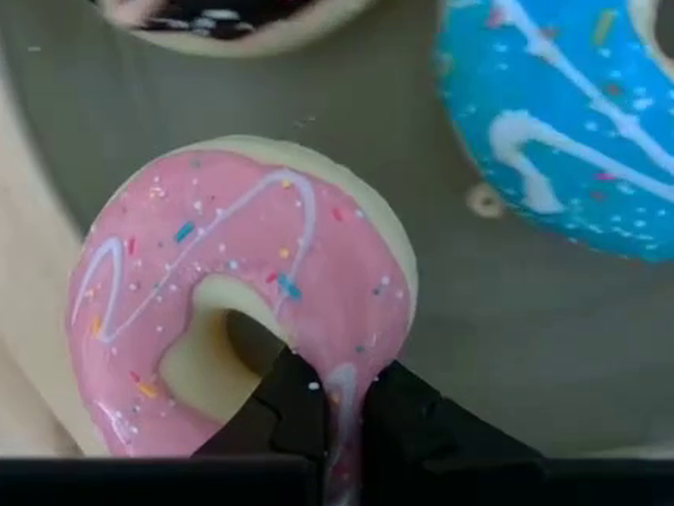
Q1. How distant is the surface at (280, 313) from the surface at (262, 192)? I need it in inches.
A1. approx. 0.8 inches

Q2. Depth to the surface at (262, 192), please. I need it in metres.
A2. approx. 0.089 metres

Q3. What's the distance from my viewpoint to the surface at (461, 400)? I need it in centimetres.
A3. approx. 13.2 centimetres

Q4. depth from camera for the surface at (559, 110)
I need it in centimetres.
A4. approx. 8.4 centimetres

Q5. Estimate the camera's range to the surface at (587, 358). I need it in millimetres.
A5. approx. 122 millimetres

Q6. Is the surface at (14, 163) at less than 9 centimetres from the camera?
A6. nope

